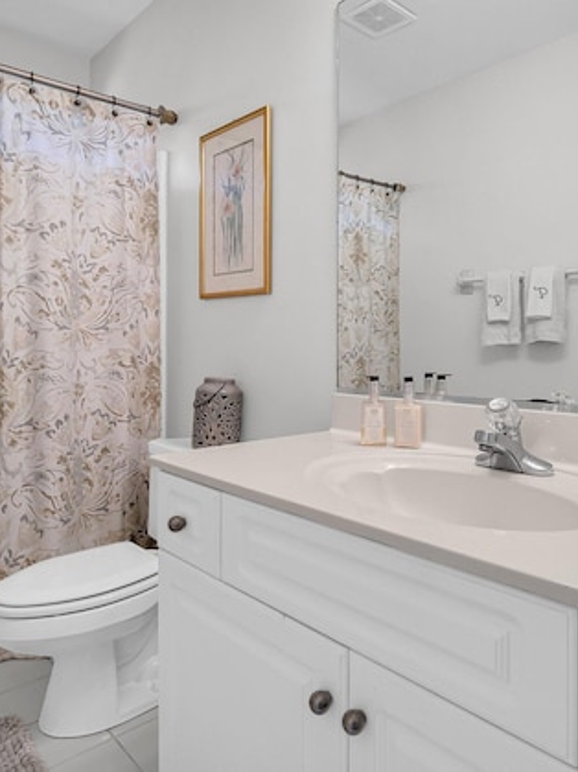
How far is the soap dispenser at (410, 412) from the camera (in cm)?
129.9
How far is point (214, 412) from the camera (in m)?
1.81
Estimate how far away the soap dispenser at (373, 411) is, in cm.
134.0
